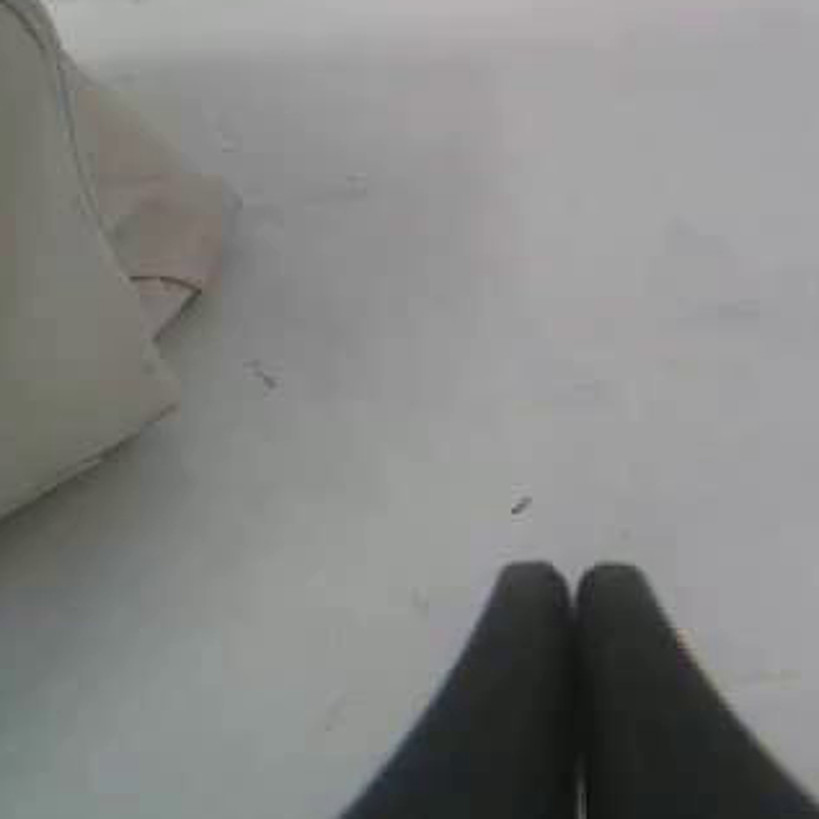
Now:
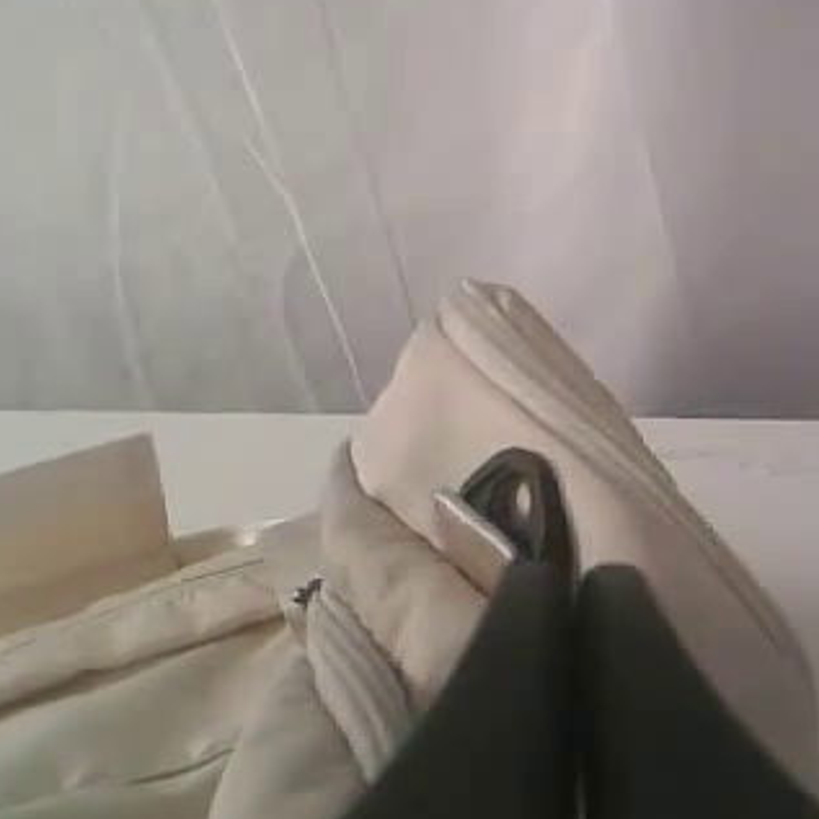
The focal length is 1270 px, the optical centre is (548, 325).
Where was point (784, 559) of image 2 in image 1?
[145, 43]
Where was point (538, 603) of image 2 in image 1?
on the gripper
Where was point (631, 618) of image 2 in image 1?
on the gripper
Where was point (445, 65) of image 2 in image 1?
out of view
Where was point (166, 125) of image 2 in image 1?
out of view
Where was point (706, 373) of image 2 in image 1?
out of view
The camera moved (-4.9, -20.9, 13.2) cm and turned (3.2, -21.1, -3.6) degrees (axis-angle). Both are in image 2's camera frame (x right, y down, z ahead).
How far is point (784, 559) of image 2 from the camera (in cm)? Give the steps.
Match in image 1: (145, 43)
Lens distortion: small
Corrected for the turn = (145, 43) rotated by (-3.2, 21.1, 3.6) degrees = (642, 119)
Shift in y = 119 - 559 = -440 px
Pixels from centre = 119 - 325 = -206 px
Depth = (focal length * move down - pixels from centre * move ahead) / shift = (1270 * (-20.9) - (-206) * 13.2) / (-440) = (-26543 - (-2719.2)) / (-440) = -23823.8 / (-440) = 54.1 cm
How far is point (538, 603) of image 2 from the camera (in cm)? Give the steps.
Match in image 1: it moves with the camera, so can't triangulate
Depth by eye: about 10.7 cm
